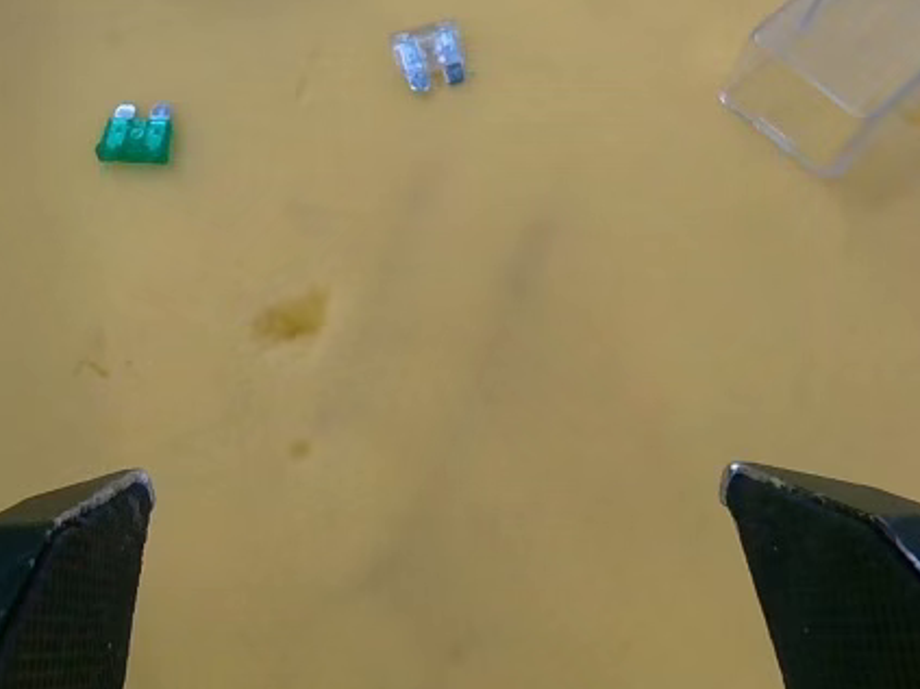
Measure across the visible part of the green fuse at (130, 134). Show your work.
True size ≈ 1.9 cm
Opposite edges: (103, 134), (172, 134)
Size in pixels = 172 − 103 = 69 px
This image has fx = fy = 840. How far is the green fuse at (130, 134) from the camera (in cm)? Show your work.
Depth = focal length × true size / size in pixels = 840 × 1.9 / 69 = 23.1 cm
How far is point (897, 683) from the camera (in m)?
0.071
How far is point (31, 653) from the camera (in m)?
0.067
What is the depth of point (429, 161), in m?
0.223
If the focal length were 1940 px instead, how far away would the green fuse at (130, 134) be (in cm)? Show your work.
Depth = focal length × true size / size in pixels = 1940 × 1.9 / 69 = 53.4 cm
